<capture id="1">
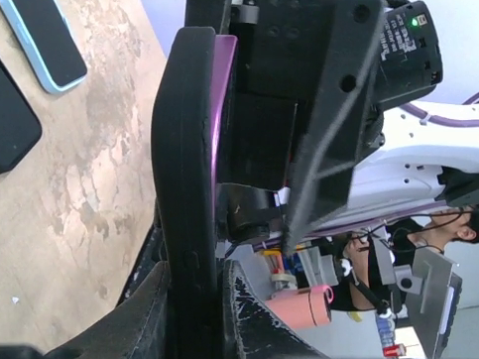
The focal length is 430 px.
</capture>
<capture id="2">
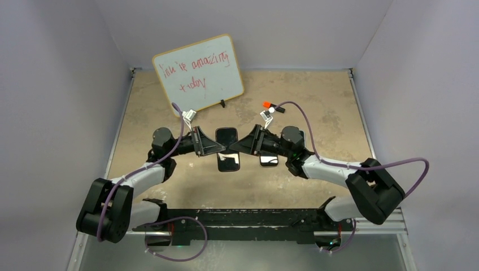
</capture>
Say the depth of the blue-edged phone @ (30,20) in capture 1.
about 37.6 cm

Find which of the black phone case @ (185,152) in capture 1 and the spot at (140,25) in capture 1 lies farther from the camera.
the spot at (140,25) in capture 1

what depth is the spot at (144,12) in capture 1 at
about 69.2 cm

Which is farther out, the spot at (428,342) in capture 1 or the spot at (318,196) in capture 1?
the spot at (428,342) in capture 1

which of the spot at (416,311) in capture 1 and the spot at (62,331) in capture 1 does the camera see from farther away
the spot at (416,311) in capture 1

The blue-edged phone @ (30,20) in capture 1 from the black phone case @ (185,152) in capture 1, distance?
about 36.4 cm

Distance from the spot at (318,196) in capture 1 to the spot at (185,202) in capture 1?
about 12.7 cm

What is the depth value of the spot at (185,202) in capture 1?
about 9.2 cm

